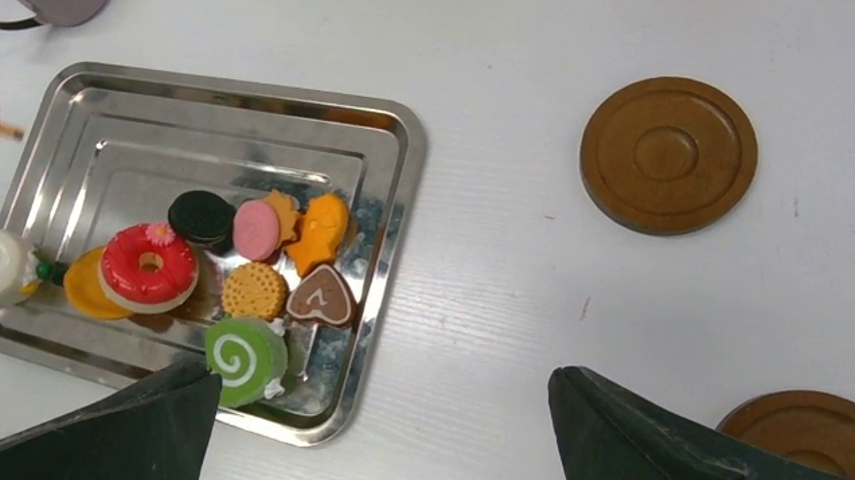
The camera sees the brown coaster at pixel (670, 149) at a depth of 38.3 cm.
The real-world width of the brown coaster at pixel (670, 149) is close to 10.8 cm.
